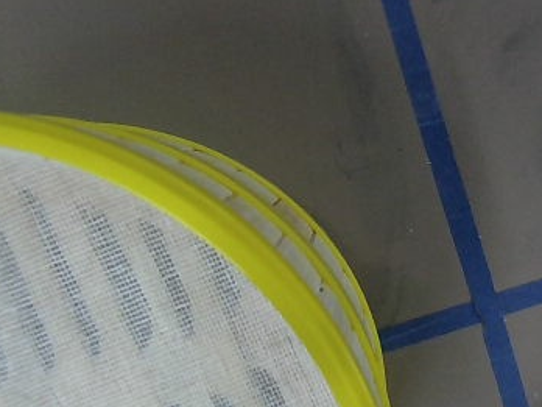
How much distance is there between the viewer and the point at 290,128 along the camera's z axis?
28.1cm

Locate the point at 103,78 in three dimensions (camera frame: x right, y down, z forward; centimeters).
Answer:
(-6.3, -4.7, 28.7)

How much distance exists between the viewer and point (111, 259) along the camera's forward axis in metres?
0.20

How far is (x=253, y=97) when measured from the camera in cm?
28.2

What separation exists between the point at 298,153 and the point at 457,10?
3.15 inches

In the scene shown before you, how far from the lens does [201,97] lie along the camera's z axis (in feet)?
0.93

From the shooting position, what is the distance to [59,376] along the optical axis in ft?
0.68

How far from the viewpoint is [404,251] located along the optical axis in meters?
0.28

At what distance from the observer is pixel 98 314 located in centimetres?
20.3

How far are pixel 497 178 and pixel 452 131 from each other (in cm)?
2.5

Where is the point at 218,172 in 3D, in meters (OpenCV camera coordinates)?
(-0.014, -0.008, 0.203)

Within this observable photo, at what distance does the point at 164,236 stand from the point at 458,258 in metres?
0.13

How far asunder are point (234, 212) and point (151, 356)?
59 millimetres

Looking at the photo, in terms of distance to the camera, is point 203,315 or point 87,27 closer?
point 203,315

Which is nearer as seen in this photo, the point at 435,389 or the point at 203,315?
the point at 203,315

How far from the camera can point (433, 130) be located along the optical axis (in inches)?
10.88

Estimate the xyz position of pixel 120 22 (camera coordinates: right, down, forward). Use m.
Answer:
(-0.056, -0.067, 0.284)

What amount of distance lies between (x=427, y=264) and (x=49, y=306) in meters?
0.14

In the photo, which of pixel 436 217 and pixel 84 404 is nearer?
pixel 84 404

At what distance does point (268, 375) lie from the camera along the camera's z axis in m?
0.20

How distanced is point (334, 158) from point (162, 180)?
12.9 cm
